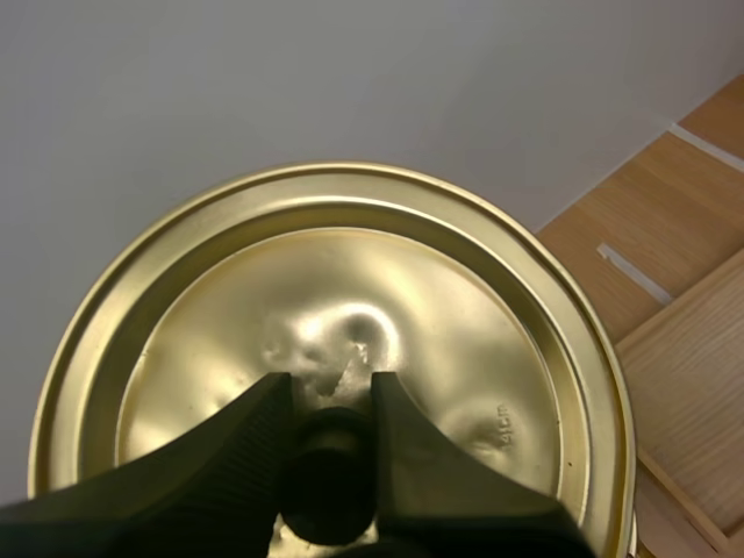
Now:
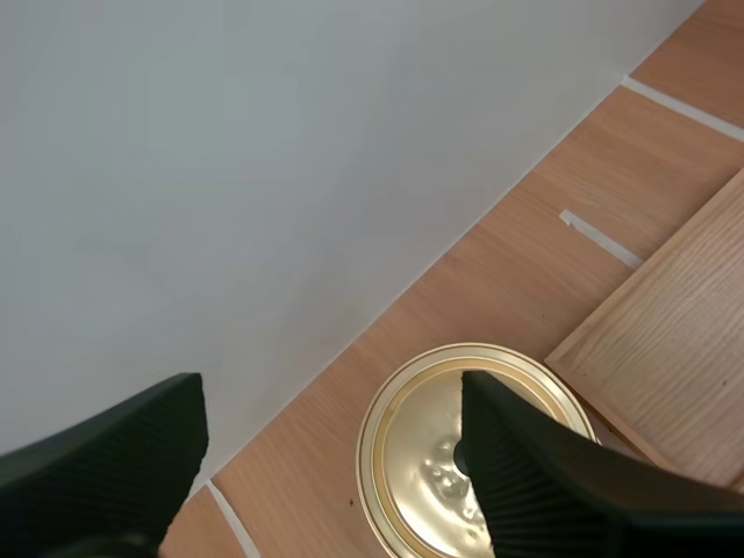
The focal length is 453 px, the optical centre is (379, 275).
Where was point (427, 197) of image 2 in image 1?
hidden
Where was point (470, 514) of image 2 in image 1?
hidden
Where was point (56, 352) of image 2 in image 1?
hidden
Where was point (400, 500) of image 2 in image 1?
hidden
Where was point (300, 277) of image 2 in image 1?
hidden
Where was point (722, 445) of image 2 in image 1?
[737, 481]
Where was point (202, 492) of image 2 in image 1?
hidden
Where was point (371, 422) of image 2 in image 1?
hidden
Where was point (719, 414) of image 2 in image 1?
[736, 451]
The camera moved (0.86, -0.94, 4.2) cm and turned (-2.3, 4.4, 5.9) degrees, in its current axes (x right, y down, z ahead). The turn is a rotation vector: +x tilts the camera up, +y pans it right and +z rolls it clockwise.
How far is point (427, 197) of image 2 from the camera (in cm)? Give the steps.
Match in image 1: hidden, so can't triangulate
Depth by eye ≈ 38.2 cm
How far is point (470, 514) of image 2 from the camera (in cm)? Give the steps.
Match in image 1: hidden, so can't triangulate
Depth by eye ≈ 31.5 cm
